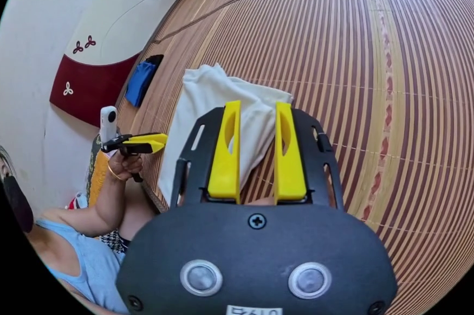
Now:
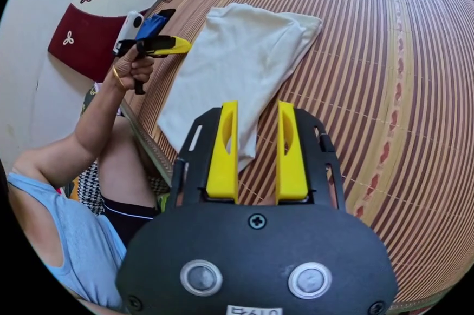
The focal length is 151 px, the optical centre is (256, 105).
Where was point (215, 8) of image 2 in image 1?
[190, 69]
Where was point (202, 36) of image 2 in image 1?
[181, 102]
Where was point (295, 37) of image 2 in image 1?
[259, 123]
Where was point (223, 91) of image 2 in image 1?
hidden
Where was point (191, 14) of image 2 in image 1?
[175, 65]
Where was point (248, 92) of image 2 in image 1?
hidden
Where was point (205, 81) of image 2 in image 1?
hidden
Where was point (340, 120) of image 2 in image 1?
hidden
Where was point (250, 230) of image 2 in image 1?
on the gripper
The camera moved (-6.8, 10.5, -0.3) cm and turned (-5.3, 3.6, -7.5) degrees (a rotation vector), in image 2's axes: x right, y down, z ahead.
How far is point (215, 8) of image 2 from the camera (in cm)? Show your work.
Match in image 1: (190, 69)
Lens distortion: too large to triangulate
Depth ≈ 33.8 cm
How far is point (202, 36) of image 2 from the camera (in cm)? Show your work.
Match in image 1: (181, 102)
Lens distortion: too large to triangulate
Depth ≈ 33.5 cm
